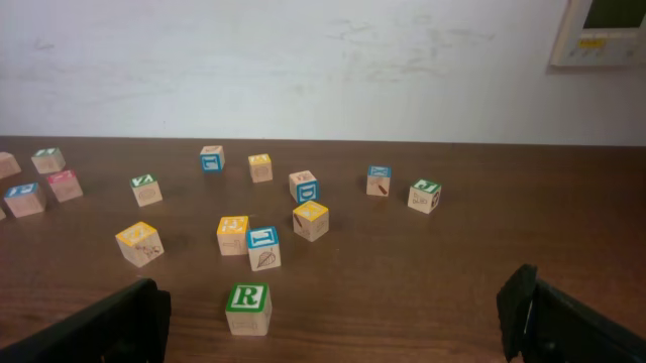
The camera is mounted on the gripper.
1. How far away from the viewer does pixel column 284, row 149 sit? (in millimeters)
594 millimeters
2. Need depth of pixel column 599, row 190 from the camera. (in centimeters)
45.9 centimeters
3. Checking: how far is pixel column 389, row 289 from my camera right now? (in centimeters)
31.0 centimeters
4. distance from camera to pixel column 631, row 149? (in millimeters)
573 millimeters
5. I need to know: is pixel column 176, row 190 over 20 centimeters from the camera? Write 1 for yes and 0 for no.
1
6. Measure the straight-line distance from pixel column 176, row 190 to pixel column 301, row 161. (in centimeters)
19.8 centimeters
